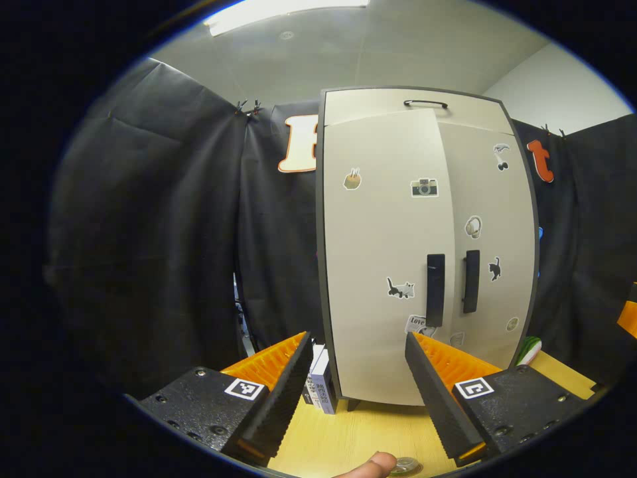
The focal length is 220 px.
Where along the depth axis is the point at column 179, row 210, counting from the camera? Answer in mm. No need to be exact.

529 millimeters

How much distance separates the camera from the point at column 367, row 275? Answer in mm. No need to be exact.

401 millimeters

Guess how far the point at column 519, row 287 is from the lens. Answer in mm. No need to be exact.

305 millimeters

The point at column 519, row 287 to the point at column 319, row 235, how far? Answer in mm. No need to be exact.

483 millimeters

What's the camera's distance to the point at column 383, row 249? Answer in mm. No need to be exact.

388 millimeters

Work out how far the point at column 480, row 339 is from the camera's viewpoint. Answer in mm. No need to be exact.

326 millimeters

